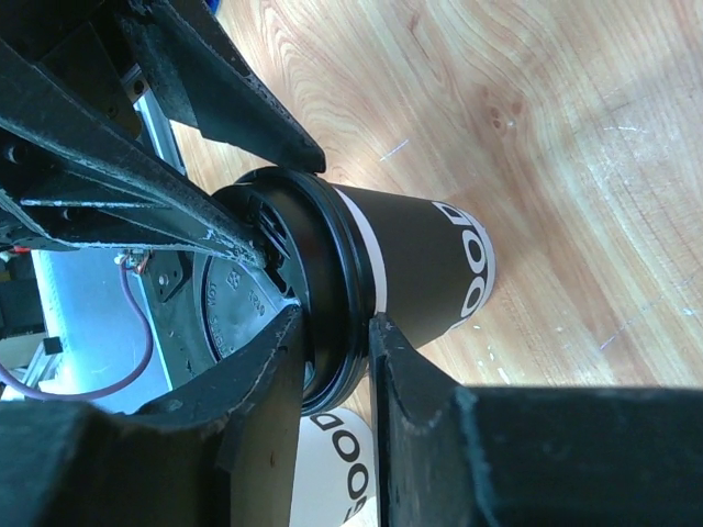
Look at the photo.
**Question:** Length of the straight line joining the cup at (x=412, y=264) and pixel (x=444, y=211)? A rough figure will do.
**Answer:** 52 mm.

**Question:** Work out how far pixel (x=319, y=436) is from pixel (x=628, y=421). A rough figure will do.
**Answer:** 256 mm.

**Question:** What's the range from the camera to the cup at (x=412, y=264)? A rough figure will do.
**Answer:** 162 mm.

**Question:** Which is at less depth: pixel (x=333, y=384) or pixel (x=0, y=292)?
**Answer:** Pixel (x=333, y=384).

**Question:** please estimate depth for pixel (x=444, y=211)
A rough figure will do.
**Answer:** 205 mm.

